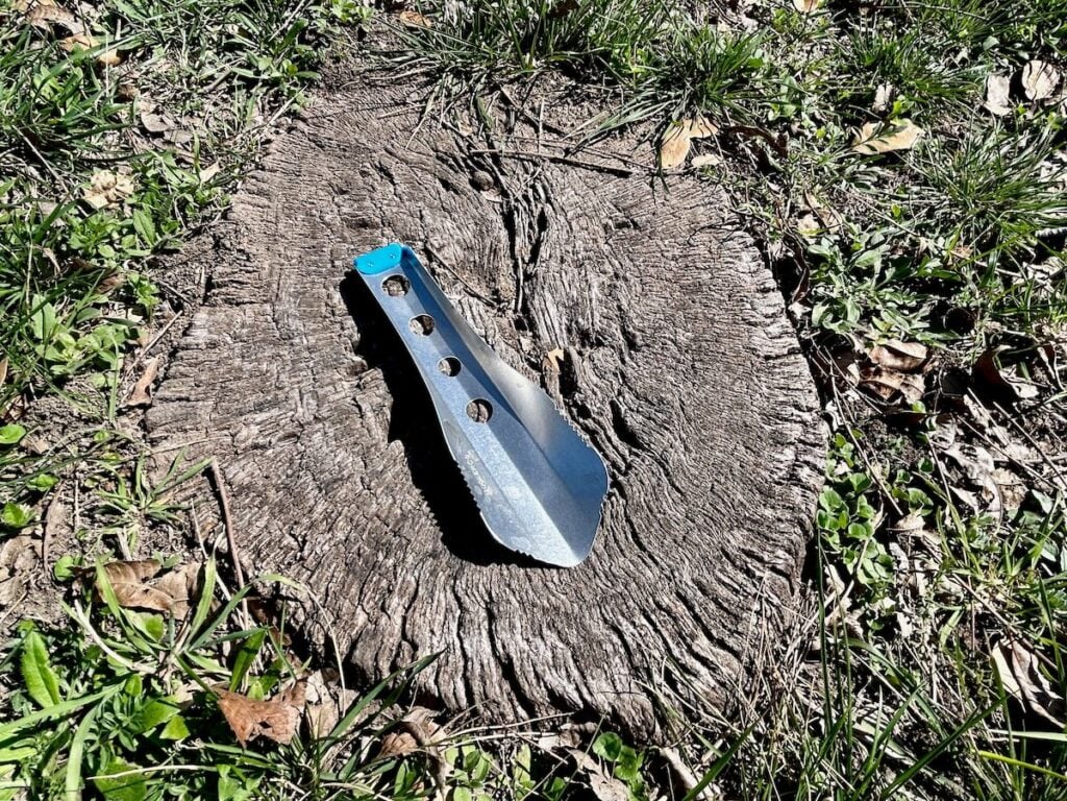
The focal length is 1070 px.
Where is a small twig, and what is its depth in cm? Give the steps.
Location: (229, 532)
Opposite edges: (213, 457), (249, 626)
Size in pixels = √((249 - 213)² + (626 - 457)²) = 173 px
True size ≈ 8.1 cm
Depth = focal length × true size / size in pixels = 1070 × 8.1 / 173 = 50.1 cm
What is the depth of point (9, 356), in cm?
54.5
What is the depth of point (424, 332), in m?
0.540
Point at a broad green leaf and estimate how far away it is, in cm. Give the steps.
Location: (39, 672)
Opposite edges: (29, 633), (48, 707)
Size in pixels = √((48 - 29)² + (707 - 633)²) = 76 px
True size ≈ 3.4 cm
Depth = focal length × true size / size in pixels = 1070 × 3.4 / 76 = 47.9 cm
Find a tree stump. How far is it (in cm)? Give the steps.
Location: (616, 382)
Opposite edges: (231, 211), (792, 622)
Size in pixels = √((792 - 231)² + (622 - 211)²) = 695 px
True size ≈ 33.9 cm
Depth = focal length × true size / size in pixels = 1070 × 33.9 / 695 = 52.2 cm
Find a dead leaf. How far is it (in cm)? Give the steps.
Location: (148, 589)
Opposite edges: (82, 574), (194, 591)
Size in pixels = √((194 - 82)² + (591 - 574)²) = 113 px
True size ≈ 5.4 cm
Depth = focal length × true size / size in pixels = 1070 × 5.4 / 113 = 51.1 cm
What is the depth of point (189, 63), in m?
0.677
